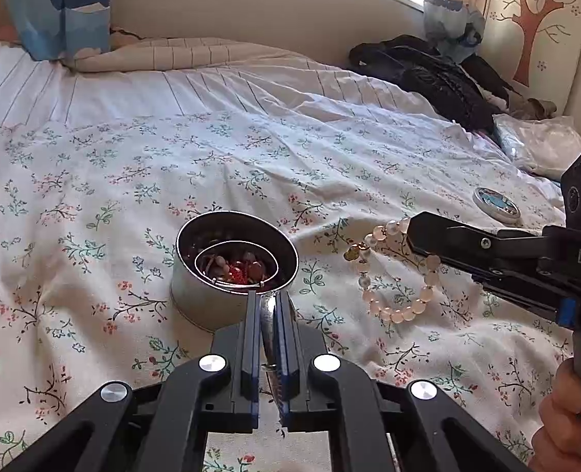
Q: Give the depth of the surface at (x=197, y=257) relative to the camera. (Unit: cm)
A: 24.6 cm.
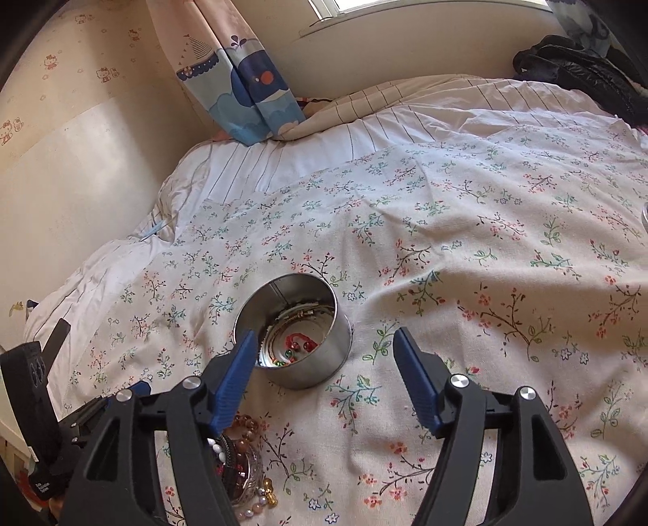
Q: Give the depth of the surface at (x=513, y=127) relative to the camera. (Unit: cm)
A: 33.0 cm.
